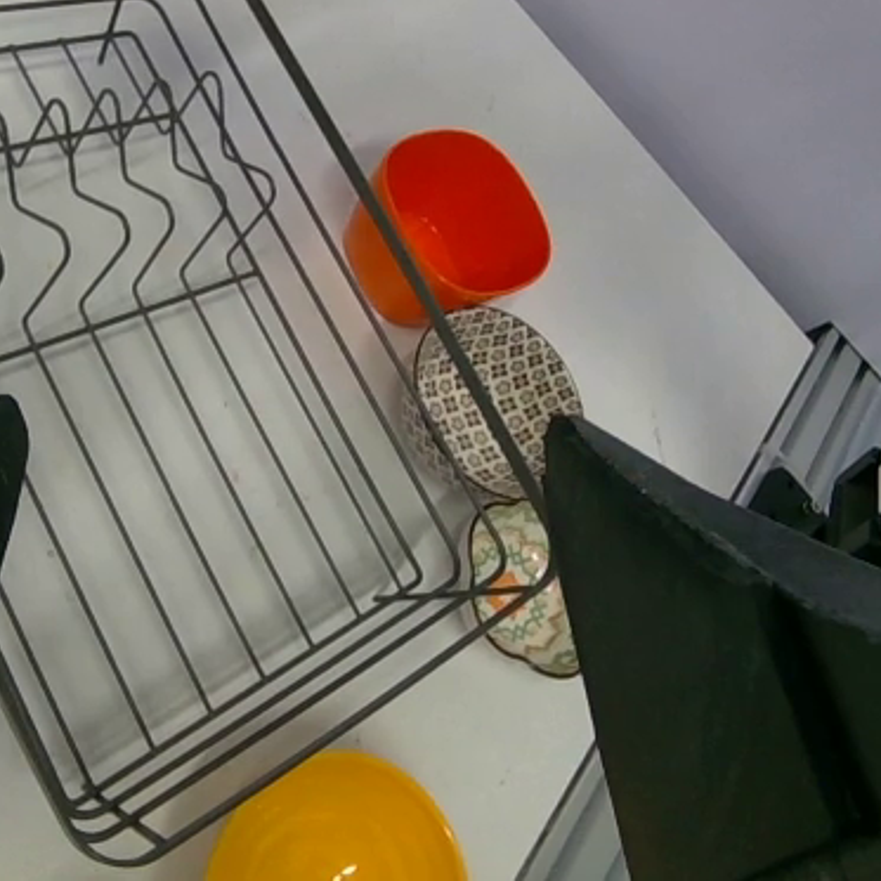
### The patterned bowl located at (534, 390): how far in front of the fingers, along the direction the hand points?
~24cm

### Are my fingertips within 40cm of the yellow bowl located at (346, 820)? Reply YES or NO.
YES

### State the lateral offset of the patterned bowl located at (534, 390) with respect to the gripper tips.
right: 13cm

